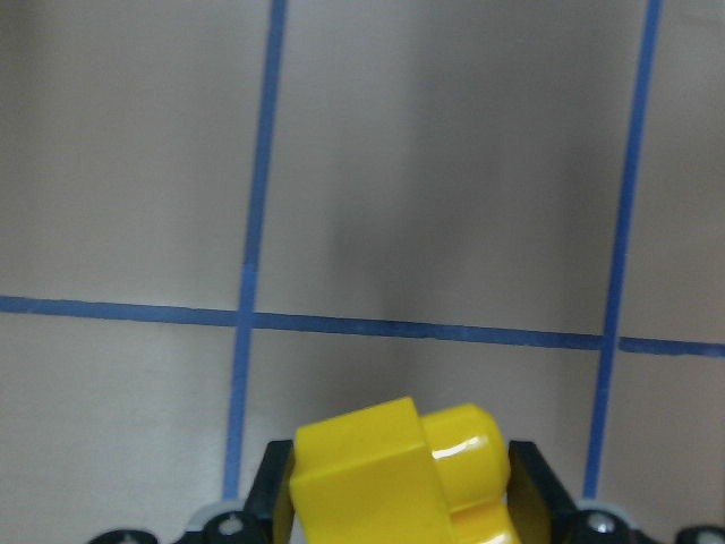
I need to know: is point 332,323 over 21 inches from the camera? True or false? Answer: False.
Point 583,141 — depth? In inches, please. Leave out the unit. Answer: 13.6
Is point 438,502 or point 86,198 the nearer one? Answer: point 438,502
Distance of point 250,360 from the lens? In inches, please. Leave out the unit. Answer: 13.2
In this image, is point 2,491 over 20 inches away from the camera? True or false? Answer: False.
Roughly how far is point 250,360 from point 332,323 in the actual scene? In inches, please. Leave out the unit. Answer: 2.3
